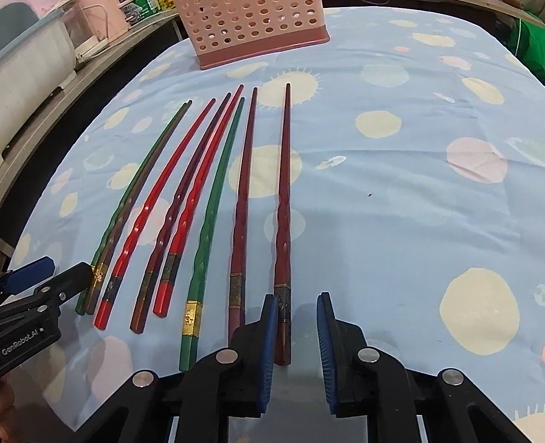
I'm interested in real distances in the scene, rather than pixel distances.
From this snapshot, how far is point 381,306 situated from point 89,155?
0.37 metres

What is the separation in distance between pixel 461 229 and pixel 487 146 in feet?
0.28

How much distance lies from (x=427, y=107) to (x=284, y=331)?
20.3 centimetres

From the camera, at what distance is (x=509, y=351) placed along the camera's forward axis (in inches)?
3.39

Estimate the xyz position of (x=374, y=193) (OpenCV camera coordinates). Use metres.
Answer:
(0.061, -0.017, 0.158)

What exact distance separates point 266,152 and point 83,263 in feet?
0.53

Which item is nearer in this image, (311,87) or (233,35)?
(311,87)

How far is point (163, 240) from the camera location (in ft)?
0.58

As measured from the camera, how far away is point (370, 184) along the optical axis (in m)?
0.16

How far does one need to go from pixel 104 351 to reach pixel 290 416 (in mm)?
128

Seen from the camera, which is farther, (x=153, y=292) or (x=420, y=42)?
(x=420, y=42)

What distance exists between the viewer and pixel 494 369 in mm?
85

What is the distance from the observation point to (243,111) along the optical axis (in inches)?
9.64

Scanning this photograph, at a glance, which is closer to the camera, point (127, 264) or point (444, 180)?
point (444, 180)

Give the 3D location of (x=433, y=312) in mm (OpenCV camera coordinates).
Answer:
(77, 43, 112)

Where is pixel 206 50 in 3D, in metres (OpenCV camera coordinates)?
(-0.096, -0.239, 0.324)

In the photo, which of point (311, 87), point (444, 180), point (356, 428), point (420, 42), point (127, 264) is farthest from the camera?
point (420, 42)

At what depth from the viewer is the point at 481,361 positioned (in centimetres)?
9.0

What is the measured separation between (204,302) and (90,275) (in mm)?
99

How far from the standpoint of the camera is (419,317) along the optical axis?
113 mm

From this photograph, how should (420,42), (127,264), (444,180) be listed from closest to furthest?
(444,180)
(127,264)
(420,42)

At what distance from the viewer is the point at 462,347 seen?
97 millimetres

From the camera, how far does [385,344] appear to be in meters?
0.11
